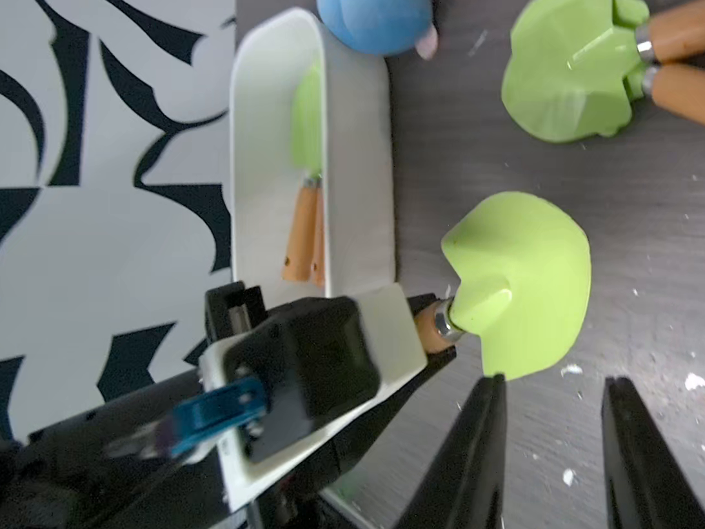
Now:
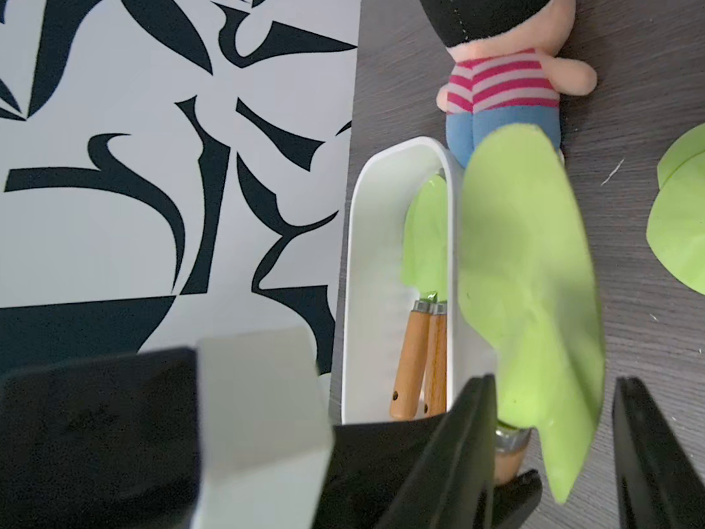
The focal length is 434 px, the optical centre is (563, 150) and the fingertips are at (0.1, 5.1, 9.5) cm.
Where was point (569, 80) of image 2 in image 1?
out of view
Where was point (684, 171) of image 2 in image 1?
[529, 34]
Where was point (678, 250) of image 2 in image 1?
[524, 104]
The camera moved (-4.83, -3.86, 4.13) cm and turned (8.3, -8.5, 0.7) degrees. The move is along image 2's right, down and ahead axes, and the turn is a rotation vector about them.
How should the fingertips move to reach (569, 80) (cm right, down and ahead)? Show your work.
Match in image 1: out of view, so can't triangulate
Estimated depth ≈ 28.9 cm
Right of the camera ≈ 0.4 cm
Down from the camera ≈ -4.3 cm
From the fingertips = (right, down, depth) − fingertips = (0.4, -4.3, 28.9) − (0.1, 5.1, 9.5) = (0.3, -9.4, 19.4) cm
Between the fingers? no
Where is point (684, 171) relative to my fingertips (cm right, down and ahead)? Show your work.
Match in image 1: (529, 34)
Lens distortion: small
Corrected for the turn = (529, 34) rotated by (-8.3, 8.5, -0.7) degrees = (593, 99)
Shift in x = 593 − 684 = -91 px
Pixels from centre = 593 − 563 = 30 px
Depth = (focal length × move right − pixels from centre × move ahead) / shift = (434 × (-4.83) − 30 × 4.13) / (-91) = (-2096.22 − 123.9) / (-91) = -2220.12 / (-91) = 24.4 cm
Right of the camera = (x − centre x) × depth / focal length = (684 − 563) × 24.4 / 434 = 6.8 cm
Down from the camera = (y − centre y) × depth / focal length = (171 − 150) × 24.4 / 434 = 1.2 cm
From the fingertips = (right, down, depth) − fingertips = (6.8, 1.2, 24.4) − (0.1, 5.1, 9.5) = (6.7, -3.9, 14.9) cm
Between the fingers? no
